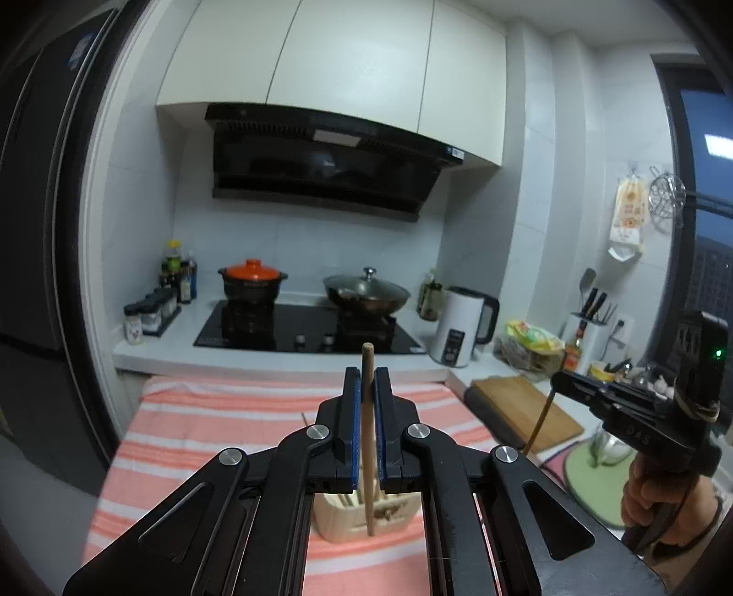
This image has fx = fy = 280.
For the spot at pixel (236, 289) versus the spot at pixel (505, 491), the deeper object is the spot at pixel (236, 289).
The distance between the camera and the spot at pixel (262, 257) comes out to 116 cm.
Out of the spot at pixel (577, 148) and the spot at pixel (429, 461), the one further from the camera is the spot at pixel (577, 148).
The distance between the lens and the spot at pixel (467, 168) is 110 cm.
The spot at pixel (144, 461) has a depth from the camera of 35 cm.
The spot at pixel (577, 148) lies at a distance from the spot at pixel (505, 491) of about 120 cm.
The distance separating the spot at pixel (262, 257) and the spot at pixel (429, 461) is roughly 120 cm.
